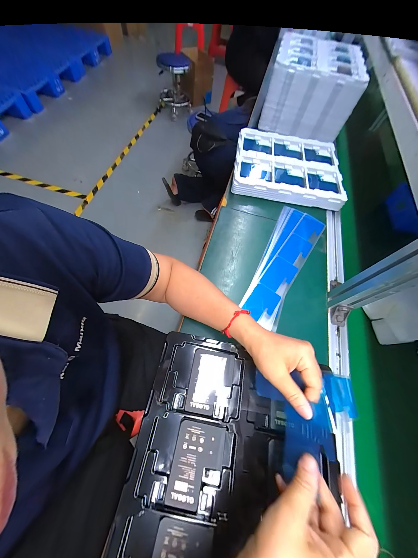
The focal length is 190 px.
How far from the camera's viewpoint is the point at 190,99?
1.94 m

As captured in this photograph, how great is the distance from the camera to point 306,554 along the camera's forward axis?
0.16m

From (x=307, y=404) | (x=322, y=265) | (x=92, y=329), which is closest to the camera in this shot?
(x=307, y=404)

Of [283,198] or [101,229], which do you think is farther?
[283,198]

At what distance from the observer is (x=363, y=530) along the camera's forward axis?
0.571 feet

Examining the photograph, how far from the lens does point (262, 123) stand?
0.67 metres

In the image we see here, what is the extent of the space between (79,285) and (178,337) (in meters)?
0.17

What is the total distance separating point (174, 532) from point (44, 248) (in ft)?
1.15

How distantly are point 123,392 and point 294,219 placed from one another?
2.059 feet

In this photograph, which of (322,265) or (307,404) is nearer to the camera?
(307,404)

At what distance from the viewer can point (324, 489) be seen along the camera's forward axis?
0.21 meters

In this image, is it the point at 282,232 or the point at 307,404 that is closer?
the point at 307,404

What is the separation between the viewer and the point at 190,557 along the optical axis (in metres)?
0.22

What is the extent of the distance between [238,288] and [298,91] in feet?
1.96

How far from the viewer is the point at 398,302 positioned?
37.6 centimetres

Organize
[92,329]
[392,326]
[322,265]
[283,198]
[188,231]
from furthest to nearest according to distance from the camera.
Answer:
[188,231], [283,198], [322,265], [392,326], [92,329]

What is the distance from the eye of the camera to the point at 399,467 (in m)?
0.34

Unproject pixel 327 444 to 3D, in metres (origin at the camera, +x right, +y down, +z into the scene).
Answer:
(0.171, 0.239, 0.275)

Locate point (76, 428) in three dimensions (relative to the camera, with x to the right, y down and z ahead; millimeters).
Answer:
(-169, 190, 242)

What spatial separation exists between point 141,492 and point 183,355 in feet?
0.54

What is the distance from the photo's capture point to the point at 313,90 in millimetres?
535

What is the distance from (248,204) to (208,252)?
217mm

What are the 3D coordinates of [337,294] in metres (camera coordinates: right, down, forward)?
(0.272, 0.032, 0.402)
